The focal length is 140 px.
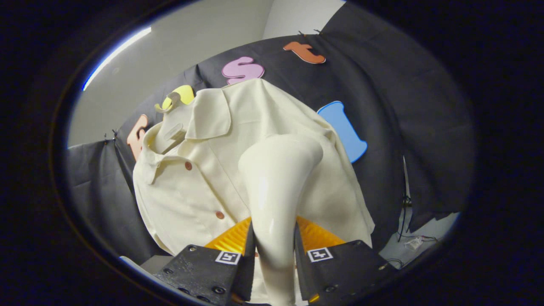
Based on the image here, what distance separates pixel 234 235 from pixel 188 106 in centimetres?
24.5

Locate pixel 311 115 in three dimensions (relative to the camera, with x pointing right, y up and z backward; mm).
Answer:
(61, 81, -215)

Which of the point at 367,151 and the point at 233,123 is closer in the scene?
the point at 233,123

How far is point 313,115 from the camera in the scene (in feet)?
0.711

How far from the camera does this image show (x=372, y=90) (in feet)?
1.621

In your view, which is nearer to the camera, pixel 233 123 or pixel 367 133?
pixel 233 123

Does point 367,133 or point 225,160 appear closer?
point 225,160

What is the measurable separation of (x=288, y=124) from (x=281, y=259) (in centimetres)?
19.4

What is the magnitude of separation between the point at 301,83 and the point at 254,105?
47.8 centimetres

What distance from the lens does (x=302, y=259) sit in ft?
0.198

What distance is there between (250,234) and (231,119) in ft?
0.577

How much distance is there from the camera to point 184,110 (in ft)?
0.659

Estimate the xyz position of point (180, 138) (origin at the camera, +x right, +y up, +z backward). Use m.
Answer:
(-0.157, 0.038, -0.191)

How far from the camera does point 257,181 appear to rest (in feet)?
0.384

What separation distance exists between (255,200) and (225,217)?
91 mm

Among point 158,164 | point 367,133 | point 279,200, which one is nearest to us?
point 279,200

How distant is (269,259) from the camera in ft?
0.294

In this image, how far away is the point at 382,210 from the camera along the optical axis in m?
0.490

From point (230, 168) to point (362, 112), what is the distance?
2.014 ft

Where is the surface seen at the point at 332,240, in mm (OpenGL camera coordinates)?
(44, -71, -81)

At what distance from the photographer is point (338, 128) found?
1.697ft

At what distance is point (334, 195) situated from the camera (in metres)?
0.184

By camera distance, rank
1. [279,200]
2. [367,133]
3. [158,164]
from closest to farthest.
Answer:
1. [279,200]
2. [158,164]
3. [367,133]
